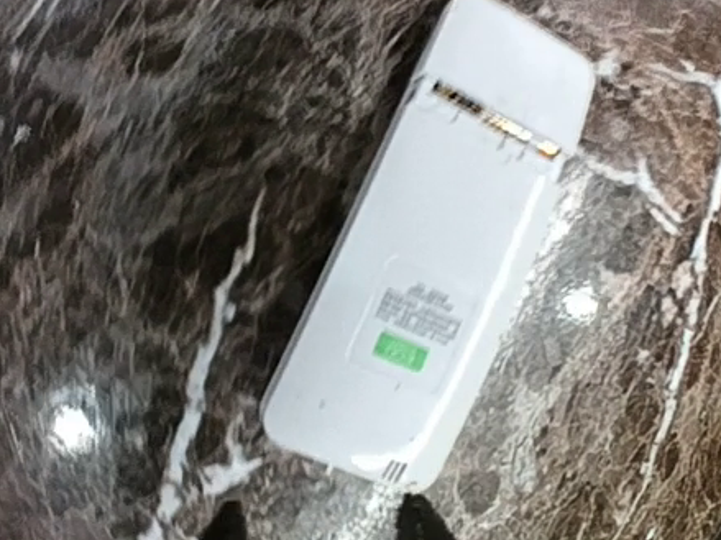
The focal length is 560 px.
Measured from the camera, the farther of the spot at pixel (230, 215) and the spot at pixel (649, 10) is the spot at pixel (649, 10).
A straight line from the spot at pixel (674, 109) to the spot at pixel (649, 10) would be 0.041 m long.
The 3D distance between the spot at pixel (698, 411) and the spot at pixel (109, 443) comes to 0.217 m.
